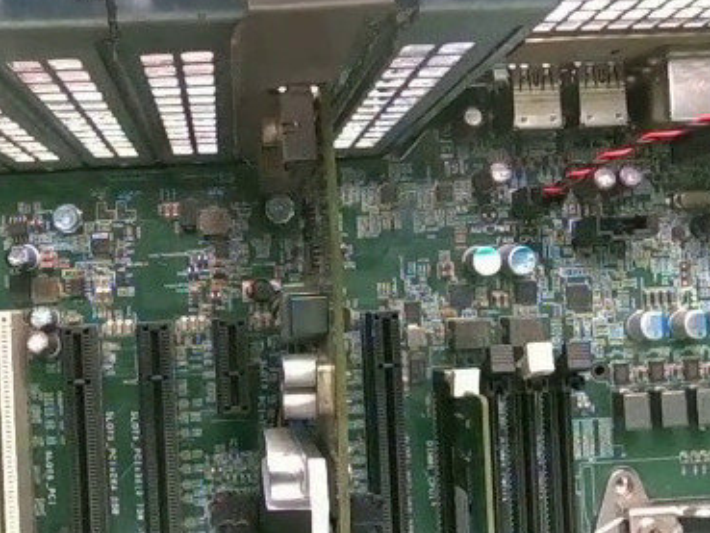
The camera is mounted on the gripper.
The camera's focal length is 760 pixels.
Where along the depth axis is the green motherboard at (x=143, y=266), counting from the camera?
Somewhere near 8.0 in.

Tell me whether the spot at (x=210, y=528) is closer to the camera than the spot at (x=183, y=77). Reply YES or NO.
NO

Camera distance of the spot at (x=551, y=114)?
Its depth is about 8.2 in.

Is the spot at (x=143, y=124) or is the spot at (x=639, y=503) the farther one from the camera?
The spot at (x=639, y=503), it's more distant.

